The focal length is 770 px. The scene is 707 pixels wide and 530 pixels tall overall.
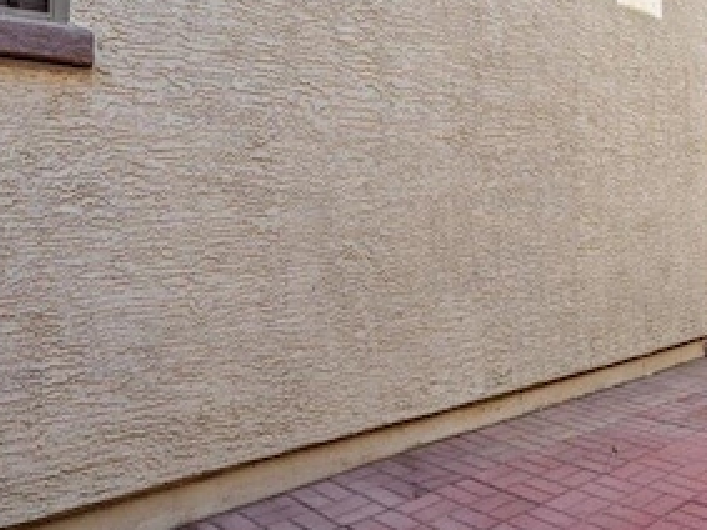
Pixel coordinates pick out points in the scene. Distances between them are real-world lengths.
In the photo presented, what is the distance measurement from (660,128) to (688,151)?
0.47m

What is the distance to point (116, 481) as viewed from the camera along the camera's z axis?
353 centimetres

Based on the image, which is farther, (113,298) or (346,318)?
(346,318)

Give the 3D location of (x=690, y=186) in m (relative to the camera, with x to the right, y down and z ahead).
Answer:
(2.90, -0.67, 6.15)

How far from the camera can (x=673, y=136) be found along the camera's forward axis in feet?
19.6

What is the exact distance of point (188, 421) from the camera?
145 inches

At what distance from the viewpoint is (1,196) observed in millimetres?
3207

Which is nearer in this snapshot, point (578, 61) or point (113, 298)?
point (113, 298)

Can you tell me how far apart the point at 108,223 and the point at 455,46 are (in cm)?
219

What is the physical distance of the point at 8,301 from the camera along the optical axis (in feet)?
10.7

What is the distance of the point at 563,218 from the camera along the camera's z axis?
5.17 meters

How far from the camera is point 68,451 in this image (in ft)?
11.2

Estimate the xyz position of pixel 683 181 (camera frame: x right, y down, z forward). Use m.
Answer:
(2.80, -0.70, 6.08)

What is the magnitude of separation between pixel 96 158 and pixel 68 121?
6.9 inches

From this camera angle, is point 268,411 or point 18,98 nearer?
point 18,98

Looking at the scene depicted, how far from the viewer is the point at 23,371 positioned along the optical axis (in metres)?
3.30

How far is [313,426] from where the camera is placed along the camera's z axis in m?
4.06

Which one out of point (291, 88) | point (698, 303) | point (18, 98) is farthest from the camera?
point (698, 303)

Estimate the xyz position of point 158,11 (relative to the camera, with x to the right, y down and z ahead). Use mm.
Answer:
(-805, -1100, 3483)

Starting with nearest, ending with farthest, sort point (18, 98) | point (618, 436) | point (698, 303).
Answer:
point (18, 98) → point (618, 436) → point (698, 303)

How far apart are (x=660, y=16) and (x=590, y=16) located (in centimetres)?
97

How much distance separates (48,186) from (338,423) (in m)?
1.79

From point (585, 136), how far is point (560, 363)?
1636 millimetres
